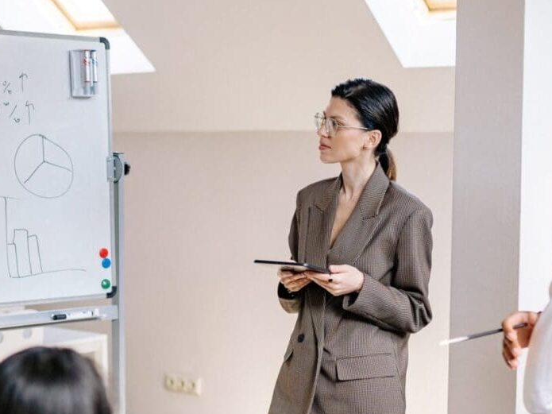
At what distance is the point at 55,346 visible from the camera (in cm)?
121

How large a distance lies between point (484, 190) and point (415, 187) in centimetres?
199

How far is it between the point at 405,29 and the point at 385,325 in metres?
1.82

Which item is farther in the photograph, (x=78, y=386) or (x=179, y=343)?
(x=179, y=343)

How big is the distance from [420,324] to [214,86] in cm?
237

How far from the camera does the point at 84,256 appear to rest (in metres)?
3.10

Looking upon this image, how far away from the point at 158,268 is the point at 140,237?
0.66 feet

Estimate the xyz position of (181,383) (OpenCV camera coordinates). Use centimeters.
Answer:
(-47, 88, 541)

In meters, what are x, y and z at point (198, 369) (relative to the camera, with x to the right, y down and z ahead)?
(-0.39, 0.81, 5.35)

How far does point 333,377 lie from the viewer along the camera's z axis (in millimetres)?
2664

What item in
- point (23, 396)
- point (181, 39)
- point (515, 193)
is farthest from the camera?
point (181, 39)

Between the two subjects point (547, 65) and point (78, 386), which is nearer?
point (78, 386)

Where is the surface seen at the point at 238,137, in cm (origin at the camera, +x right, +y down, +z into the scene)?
(-18, -32, 516)

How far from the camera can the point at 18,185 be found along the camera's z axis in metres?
2.97

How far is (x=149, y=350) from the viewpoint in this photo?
5.54 metres

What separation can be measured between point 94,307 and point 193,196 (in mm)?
2328

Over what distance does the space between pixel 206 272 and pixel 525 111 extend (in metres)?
2.95

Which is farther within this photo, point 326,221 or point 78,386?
point 326,221

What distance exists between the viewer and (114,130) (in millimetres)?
5689

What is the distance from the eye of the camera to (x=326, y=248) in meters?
2.75

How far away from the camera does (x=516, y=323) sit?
2.11 metres

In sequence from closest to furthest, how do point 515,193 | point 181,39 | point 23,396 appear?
point 23,396 < point 515,193 < point 181,39

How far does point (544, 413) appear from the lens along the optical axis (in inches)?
77.4
